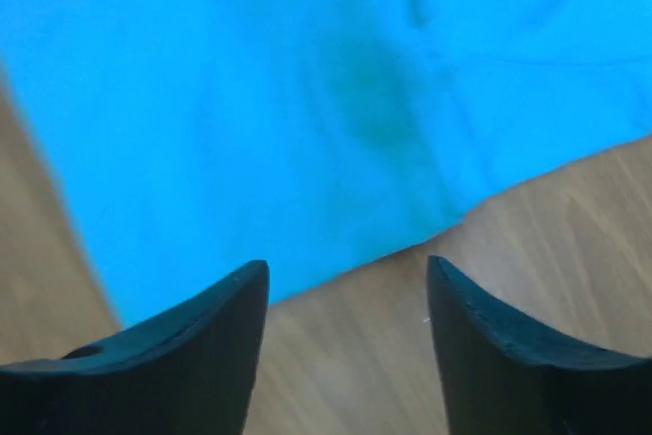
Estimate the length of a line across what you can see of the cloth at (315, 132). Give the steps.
Real size ≈ 30.2 cm
Opposite edges: (30, 132), (651, 132)
Size in the image = 651 - 30 = 621 px
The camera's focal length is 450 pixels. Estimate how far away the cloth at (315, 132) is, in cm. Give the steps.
Depth = focal length * real size / size in the image = 450 * 30.2 / 621 = 21.9 cm
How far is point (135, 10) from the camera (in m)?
0.211
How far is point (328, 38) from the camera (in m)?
0.201
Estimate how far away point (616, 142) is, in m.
0.200
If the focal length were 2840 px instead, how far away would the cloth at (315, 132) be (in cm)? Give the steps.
Depth = focal length * real size / size in the image = 2840 * 30.2 / 621 = 138.1 cm
